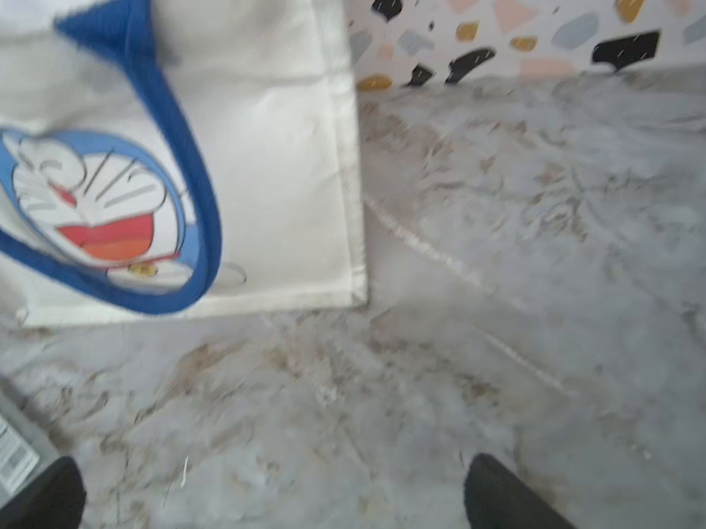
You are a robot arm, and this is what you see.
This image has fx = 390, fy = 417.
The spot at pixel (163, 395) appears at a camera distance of 11.1 in.
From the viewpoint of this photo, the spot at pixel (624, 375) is 11.3 in away.
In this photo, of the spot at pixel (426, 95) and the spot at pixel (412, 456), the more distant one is the spot at pixel (426, 95).
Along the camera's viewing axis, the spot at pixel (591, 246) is 13.4 in out.
